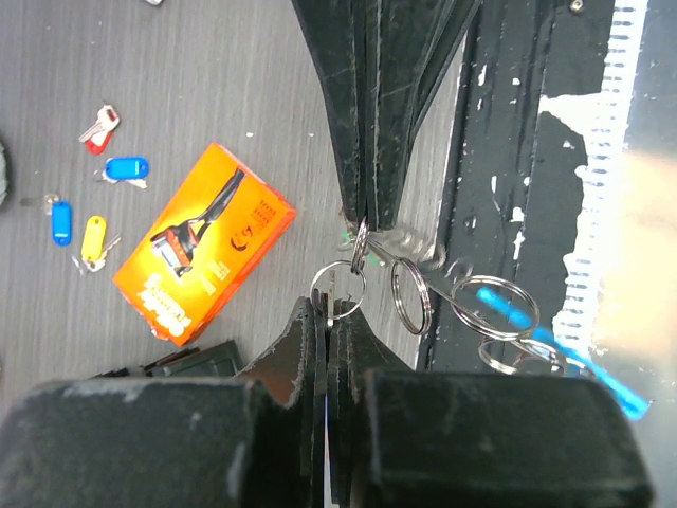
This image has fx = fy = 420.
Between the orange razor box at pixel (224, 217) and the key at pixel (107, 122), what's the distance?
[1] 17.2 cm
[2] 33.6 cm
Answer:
1
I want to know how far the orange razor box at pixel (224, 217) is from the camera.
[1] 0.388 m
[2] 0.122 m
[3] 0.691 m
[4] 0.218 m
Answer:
1
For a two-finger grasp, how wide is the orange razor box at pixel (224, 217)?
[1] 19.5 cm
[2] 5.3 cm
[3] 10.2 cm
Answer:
3
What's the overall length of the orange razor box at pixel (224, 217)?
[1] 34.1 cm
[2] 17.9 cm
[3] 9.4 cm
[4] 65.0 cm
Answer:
2
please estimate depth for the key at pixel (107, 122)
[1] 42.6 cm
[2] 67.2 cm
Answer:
1
